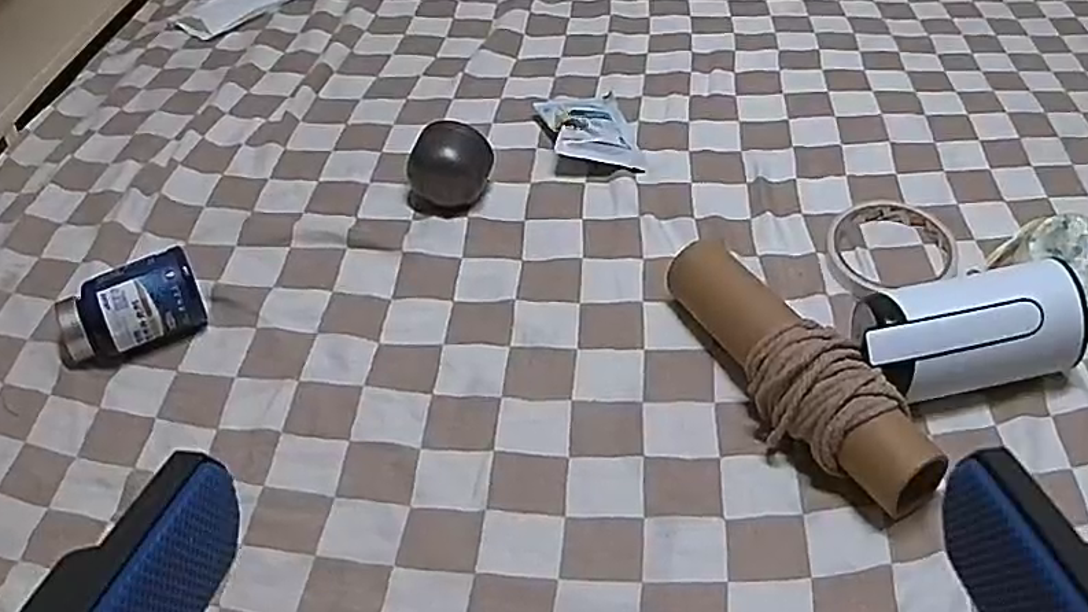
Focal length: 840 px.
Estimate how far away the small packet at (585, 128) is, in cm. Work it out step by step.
True span ≈ 7.4 cm
Edge pixels: (539, 121), (634, 136)
Span in pixels = √((634 − 539)² + (136 − 121)²) = 96 px
Depth = focal length × true span ÷ span in pixels = 840 × 7.4 ÷ 96 = 64.8 cm
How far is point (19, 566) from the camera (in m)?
0.328
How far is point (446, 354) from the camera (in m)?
0.474
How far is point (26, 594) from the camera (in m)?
0.316
